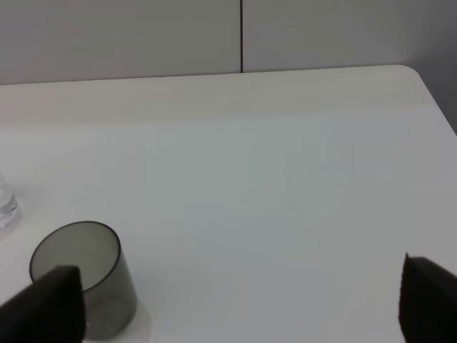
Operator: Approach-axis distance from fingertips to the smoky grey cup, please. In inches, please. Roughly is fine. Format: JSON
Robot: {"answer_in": 9}
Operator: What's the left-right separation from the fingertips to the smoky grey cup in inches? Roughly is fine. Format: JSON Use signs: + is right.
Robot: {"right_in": -5}
